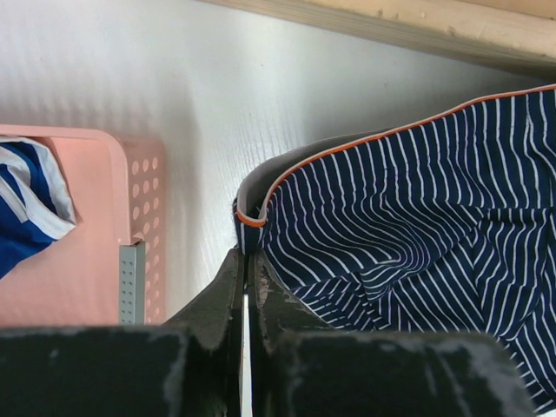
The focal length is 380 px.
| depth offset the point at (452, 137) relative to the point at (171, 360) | 0.20 m |
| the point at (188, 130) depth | 0.28 m |
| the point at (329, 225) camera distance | 0.24 m |
